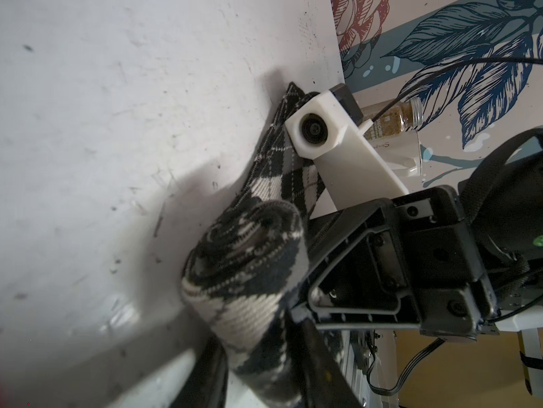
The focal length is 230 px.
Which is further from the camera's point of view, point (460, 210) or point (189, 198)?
point (460, 210)

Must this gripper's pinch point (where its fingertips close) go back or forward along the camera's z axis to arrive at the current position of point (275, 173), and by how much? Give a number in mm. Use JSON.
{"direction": "forward", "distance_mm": 44}

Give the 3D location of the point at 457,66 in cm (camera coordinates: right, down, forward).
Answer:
(34.1, -23.5, 42.7)

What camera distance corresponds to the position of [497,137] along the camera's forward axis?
1.522ft

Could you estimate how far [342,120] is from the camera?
14.2 cm

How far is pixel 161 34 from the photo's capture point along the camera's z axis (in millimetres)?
83

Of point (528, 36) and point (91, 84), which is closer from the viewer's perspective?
point (91, 84)

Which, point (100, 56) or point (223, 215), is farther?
point (223, 215)

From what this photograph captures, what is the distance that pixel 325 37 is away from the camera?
0.352 metres

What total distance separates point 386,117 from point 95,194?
41.5 centimetres

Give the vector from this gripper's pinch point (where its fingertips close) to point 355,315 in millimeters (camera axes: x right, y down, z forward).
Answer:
(43, -1, 14)

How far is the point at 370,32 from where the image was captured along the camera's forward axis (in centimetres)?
47.0

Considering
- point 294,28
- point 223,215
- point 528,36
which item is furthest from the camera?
point 528,36

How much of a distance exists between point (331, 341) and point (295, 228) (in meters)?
0.052

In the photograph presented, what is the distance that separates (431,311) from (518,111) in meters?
0.529

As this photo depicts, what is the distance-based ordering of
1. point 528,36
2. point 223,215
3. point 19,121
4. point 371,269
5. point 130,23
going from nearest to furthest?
1. point 19,121
2. point 130,23
3. point 223,215
4. point 371,269
5. point 528,36

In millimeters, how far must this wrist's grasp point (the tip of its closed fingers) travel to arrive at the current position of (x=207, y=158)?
72

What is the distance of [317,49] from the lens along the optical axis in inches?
11.71

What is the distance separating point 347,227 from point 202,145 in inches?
3.12

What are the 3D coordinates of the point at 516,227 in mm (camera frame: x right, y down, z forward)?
(154, 14, 150)

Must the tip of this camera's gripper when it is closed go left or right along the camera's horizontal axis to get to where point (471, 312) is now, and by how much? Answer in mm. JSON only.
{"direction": "right", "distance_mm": 98}

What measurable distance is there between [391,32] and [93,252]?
0.591 meters

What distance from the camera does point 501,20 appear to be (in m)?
0.393

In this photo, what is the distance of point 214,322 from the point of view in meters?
0.068

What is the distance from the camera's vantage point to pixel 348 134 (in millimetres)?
146

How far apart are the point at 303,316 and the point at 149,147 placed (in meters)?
0.079

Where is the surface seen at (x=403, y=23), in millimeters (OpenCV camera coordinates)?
(255, -325, 445)
